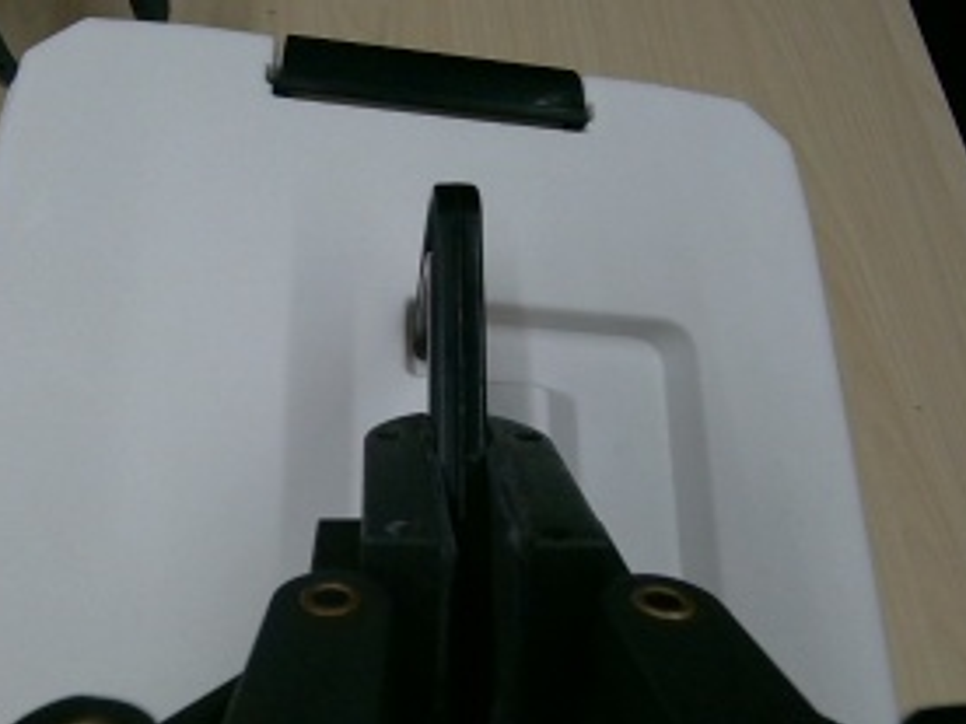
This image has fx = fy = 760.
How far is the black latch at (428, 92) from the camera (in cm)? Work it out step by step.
True size ≈ 1.4 cm
Edge pixels: (426, 114), (433, 55)
Apparent size = sqrt((433 - 426)^2 + (114 - 55)^2) = 59 px
Distance = focal length * true size / apparent size = 760 * 1.4 / 59 = 18.0 cm
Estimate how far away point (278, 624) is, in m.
0.068
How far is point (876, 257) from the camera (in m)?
0.414
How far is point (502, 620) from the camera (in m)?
0.081
